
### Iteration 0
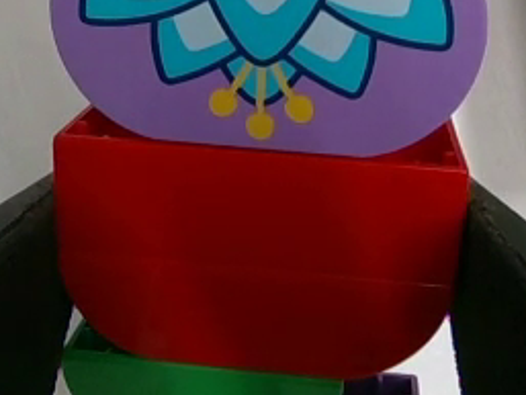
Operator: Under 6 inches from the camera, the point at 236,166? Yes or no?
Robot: yes
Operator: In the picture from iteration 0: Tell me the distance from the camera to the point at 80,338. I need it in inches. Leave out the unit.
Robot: 5.5

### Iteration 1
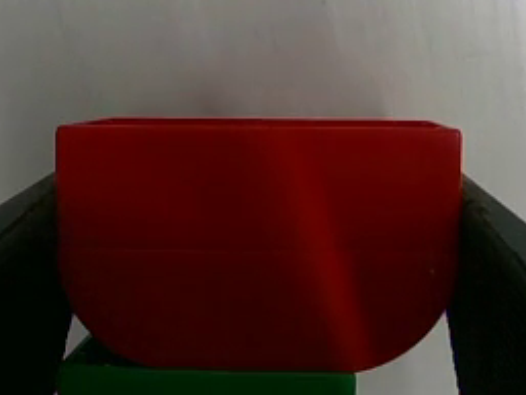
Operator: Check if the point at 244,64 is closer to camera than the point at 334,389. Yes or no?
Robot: no
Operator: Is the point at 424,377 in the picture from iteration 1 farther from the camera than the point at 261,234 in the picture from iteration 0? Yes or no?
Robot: yes

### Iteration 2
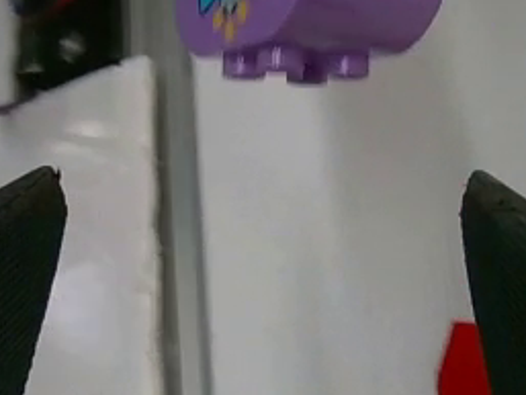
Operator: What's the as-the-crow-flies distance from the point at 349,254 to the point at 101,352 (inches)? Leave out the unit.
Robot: 6.4

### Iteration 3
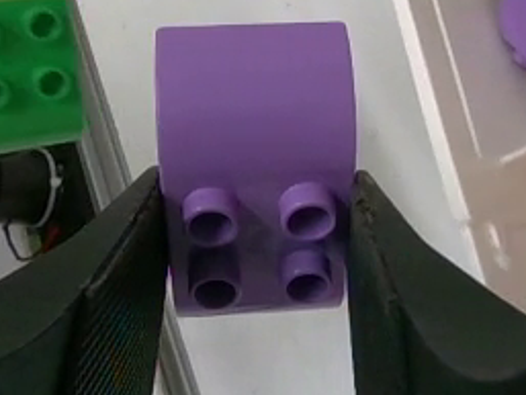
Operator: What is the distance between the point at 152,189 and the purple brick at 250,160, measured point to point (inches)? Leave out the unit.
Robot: 0.7

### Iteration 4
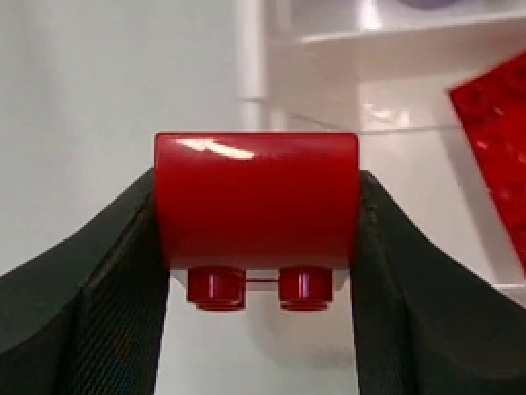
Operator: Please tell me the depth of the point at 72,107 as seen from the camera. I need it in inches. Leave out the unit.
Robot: 14.1
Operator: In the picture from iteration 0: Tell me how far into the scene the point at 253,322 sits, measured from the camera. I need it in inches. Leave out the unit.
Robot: 5.2
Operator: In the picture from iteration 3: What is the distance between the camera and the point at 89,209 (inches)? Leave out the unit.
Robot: 25.5
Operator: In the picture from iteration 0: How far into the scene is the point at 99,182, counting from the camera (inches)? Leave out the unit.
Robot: 5.0
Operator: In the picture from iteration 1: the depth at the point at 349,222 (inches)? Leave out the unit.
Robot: 4.8
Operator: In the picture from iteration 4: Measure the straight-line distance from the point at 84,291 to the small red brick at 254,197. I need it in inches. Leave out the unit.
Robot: 1.6
